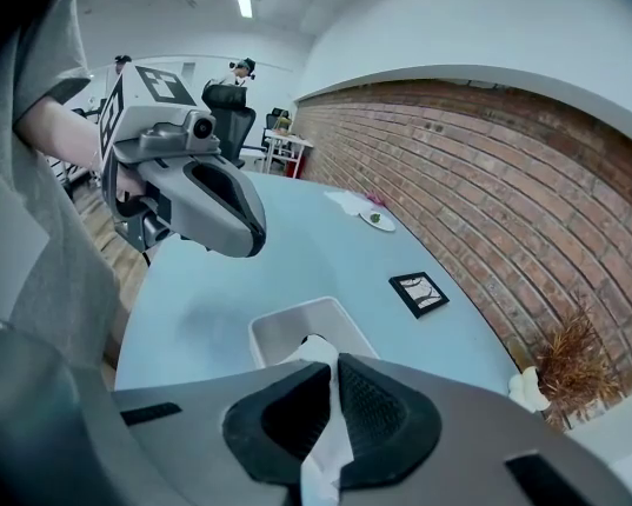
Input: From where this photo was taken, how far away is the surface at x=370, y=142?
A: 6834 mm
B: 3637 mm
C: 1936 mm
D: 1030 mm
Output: D
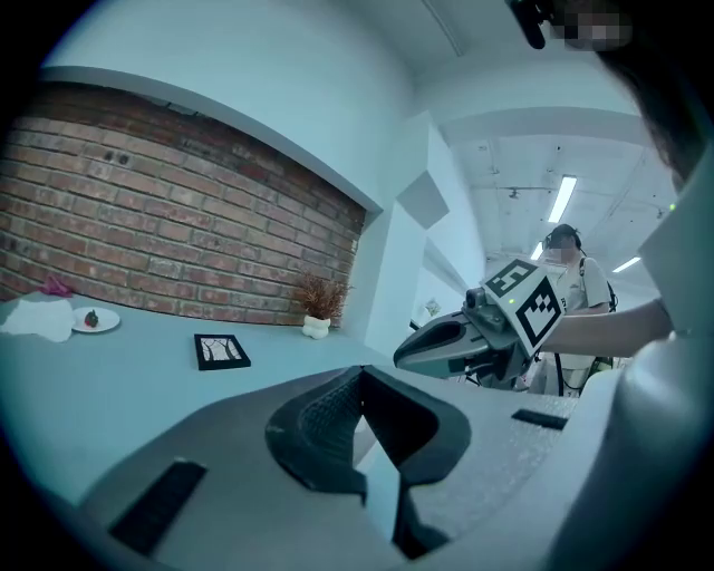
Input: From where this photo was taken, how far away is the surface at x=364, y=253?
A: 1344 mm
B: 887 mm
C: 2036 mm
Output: B
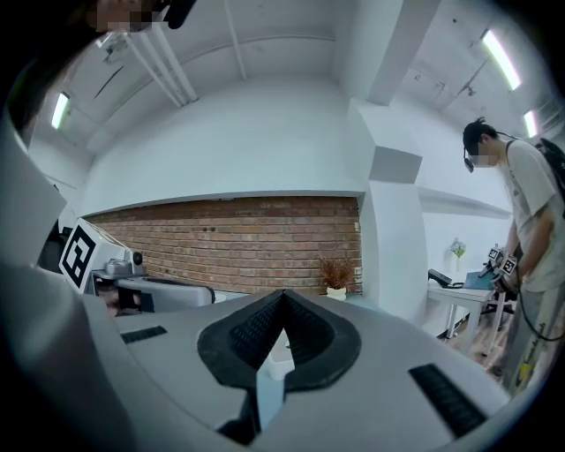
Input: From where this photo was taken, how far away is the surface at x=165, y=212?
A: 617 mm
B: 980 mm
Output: B
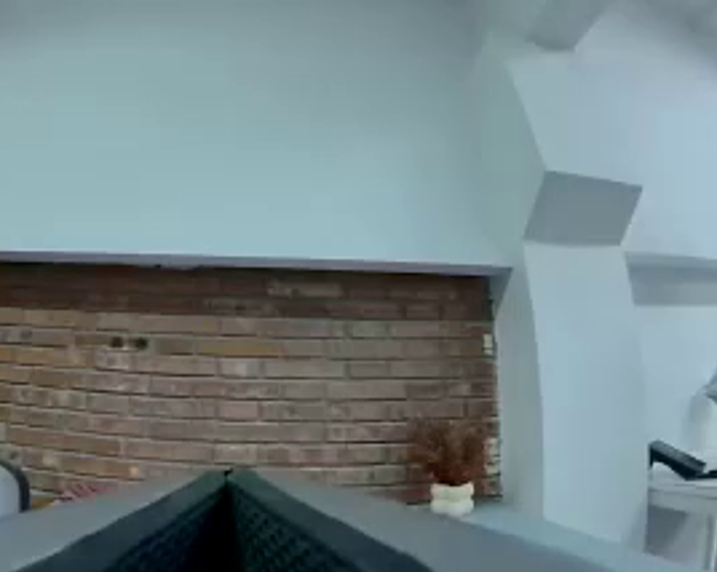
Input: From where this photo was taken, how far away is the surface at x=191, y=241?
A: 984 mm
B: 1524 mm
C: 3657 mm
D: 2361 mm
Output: A
